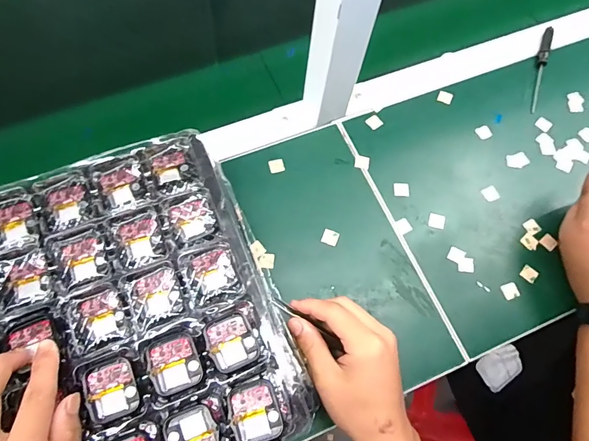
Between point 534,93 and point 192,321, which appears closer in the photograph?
point 192,321

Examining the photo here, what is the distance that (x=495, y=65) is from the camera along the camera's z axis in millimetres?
513

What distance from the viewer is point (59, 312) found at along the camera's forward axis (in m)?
0.299

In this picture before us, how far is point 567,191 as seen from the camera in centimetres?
45.6

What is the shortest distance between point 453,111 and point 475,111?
28 mm

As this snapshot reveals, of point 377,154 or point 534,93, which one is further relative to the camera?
point 534,93

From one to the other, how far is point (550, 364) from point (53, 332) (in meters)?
0.560

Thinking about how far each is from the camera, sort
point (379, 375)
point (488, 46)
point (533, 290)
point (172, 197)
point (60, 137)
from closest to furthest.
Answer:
point (379, 375)
point (172, 197)
point (533, 290)
point (60, 137)
point (488, 46)

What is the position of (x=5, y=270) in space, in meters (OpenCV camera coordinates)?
(-0.244, 0.042, 0.309)

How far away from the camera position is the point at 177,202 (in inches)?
13.54

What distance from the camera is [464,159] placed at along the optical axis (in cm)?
46.2

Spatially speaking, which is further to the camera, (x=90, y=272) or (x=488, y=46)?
(x=488, y=46)

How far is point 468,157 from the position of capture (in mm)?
463

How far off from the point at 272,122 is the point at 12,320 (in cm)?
32.1

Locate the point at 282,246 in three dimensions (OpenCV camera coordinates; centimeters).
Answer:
(-1.4, 2.8, 40.3)

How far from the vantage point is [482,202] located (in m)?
0.442

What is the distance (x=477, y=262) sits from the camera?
413mm

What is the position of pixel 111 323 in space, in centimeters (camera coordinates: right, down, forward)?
(-15.2, 8.6, 30.5)

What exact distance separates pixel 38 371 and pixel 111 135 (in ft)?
1.025

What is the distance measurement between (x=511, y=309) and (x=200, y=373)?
31.8 centimetres

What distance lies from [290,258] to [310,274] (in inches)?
1.05

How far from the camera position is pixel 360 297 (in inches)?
15.23

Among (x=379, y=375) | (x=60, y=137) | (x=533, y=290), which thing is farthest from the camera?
(x=60, y=137)
